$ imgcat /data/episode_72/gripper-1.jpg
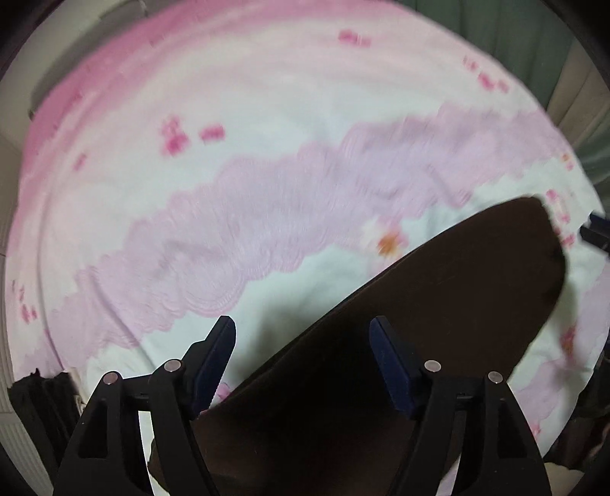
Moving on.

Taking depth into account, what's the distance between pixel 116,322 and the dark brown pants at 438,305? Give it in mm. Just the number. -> 337
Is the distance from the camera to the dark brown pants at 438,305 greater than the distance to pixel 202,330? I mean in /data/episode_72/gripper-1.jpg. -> no
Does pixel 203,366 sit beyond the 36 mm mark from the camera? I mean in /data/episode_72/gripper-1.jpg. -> yes
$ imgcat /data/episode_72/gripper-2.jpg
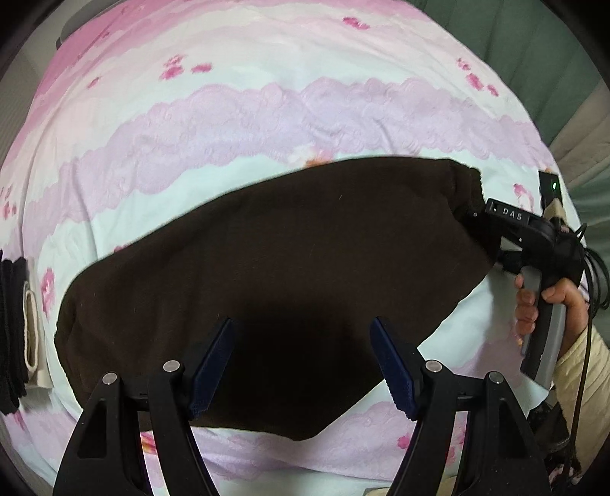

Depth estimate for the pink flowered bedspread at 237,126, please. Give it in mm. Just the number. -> 233
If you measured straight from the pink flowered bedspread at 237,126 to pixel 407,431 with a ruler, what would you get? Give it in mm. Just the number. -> 398
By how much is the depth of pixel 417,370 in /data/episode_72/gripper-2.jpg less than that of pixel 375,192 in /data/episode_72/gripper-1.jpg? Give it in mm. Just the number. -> 162
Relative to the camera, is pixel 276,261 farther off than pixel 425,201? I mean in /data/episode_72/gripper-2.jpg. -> no
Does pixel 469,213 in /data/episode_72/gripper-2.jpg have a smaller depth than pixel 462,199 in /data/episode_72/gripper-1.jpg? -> yes
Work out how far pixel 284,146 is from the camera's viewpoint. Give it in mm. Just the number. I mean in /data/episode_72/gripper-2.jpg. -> 239
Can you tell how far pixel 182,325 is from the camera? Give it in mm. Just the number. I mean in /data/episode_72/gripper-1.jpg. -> 206
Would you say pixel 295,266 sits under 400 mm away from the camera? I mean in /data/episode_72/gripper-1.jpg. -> yes
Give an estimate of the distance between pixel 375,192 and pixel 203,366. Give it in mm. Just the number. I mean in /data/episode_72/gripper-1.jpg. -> 224
